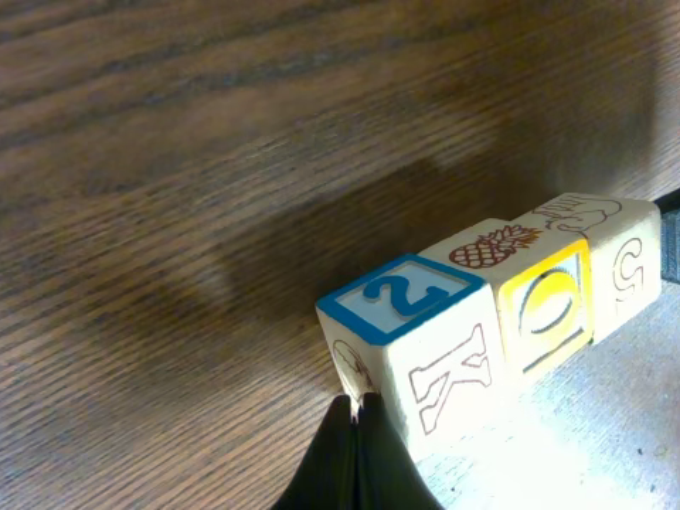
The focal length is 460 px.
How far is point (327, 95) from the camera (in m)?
0.101
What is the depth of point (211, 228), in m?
0.094
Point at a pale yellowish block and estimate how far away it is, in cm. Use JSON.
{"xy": [616, 221], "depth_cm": 11.5}
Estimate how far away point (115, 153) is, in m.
0.083
